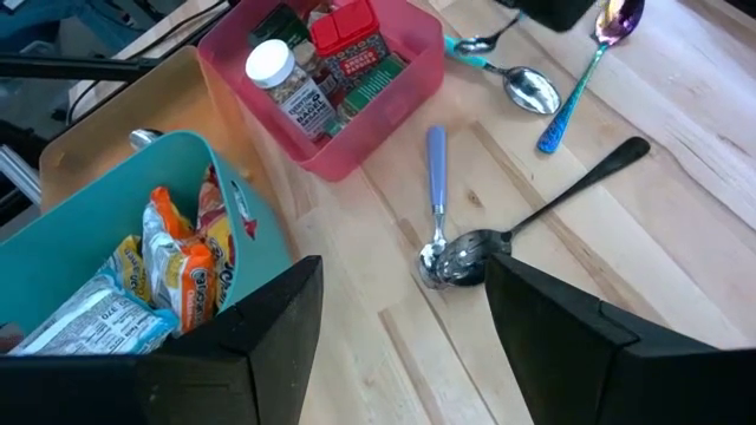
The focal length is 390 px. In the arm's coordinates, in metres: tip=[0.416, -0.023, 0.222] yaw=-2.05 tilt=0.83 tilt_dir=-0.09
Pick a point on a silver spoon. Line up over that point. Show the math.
Silver spoon: at (519, 80)
Where the gripper would land: (501, 338)
Offset right in the image ≈ 0.045 m
Offset up in the image ≈ 0.234 m
Image right, in the arm's axes = (cos(yaw), sin(yaw)) = (cos(-2.05), sin(-2.05)) = (-0.461, -0.887)
Image up, in the arm's axes = (-sin(yaw), cos(yaw)) = (0.887, -0.461)
Move = offset right · image right + offset up · image up = 0.045 · (-0.461, -0.887) + 0.234 · (0.887, -0.461) = (0.187, -0.148) m
Goal = tip + move = (0.416, -0.023) + (0.187, -0.148) = (0.603, -0.171) m
Length of the move = √(0.187² + (-0.148)²) = 0.238 m
Lined up before moving (within 0.02 m)? 0.238 ≥ 0.02, so no
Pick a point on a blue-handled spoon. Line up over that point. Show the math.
Blue-handled spoon: at (436, 188)
Where the gripper would land: (501, 338)
Offset right in the image ≈ -0.042 m
Offset up in the image ≈ 0.134 m
Image right, in the arm's axes = (cos(yaw), sin(yaw)) = (cos(-2.05), sin(-2.05)) = (-0.461, -0.887)
Image up, in the arm's axes = (-sin(yaw), cos(yaw)) = (0.887, -0.461)
Move = offset right · image right + offset up · image up = -0.042 · (-0.461, -0.887) + 0.134 · (0.887, -0.461) = (0.138, -0.025) m
Goal = tip + move = (0.416, -0.023) + (0.138, -0.025) = (0.554, -0.048) m
Length of the move = √(0.138² + (-0.025)²) = 0.140 m
Lined up before moving (within 0.02 m)? 0.140 ≥ 0.02, so no
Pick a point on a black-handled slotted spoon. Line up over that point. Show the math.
Black-handled slotted spoon: at (538, 213)
Where the gripper would land: (501, 338)
Offset right in the image ≈ 0.042 m
Offset up in the image ≈ 0.101 m
Image right, in the arm's axes = (cos(yaw), sin(yaw)) = (cos(-2.05), sin(-2.05)) = (-0.461, -0.887)
Image up, in the arm's axes = (-sin(yaw), cos(yaw)) = (0.887, -0.461)
Move = offset right · image right + offset up · image up = 0.042 · (-0.461, -0.887) + 0.101 · (0.887, -0.461) = (0.070, -0.084) m
Goal = tip + move = (0.416, -0.023) + (0.070, -0.084) = (0.486, -0.107) m
Length of the move = √(0.070² + (-0.084)²) = 0.109 m
Lined up before moving (within 0.02 m)? 0.109 ≥ 0.02, so no
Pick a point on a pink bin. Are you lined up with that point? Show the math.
Pink bin: at (406, 87)
Where the gripper would land: (501, 338)
Offset right in the image ≈ -0.055 m
Offset up in the image ≈ 0.223 m
Image right, in the arm's axes = (cos(yaw), sin(yaw)) = (cos(-2.05), sin(-2.05)) = (-0.461, -0.887)
Image up, in the arm's axes = (-sin(yaw), cos(yaw)) = (0.887, -0.461)
Move = offset right · image right + offset up · image up = -0.055 · (-0.461, -0.887) + 0.223 · (0.887, -0.461) = (0.223, -0.054) m
Goal = tip + move = (0.416, -0.023) + (0.223, -0.054) = (0.639, -0.077) m
Length of the move = √(0.223² + (-0.054)²) = 0.229 m
Lined up (within 0.02 m)? 0.229 ≥ 0.02, so no
